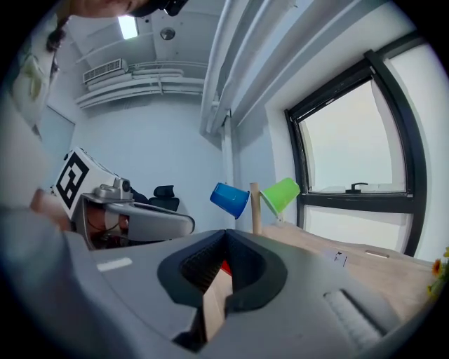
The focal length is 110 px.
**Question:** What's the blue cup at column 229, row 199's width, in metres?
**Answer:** 0.076 m

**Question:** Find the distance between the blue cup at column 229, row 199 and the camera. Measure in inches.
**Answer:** 8.7 in

